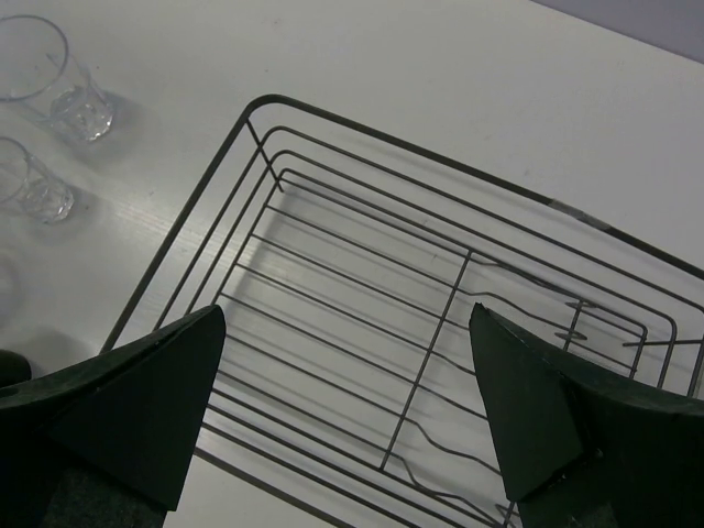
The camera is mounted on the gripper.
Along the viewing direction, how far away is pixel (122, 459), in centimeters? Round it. It's about 9 centimeters away.
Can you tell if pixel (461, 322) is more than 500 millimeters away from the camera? no
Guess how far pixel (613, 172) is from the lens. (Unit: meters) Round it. Around 0.44 meters.
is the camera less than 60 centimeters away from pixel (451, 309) yes
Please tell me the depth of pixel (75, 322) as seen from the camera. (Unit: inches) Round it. It's about 16 inches away.
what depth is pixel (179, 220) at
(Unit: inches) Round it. I'd say 12 inches.
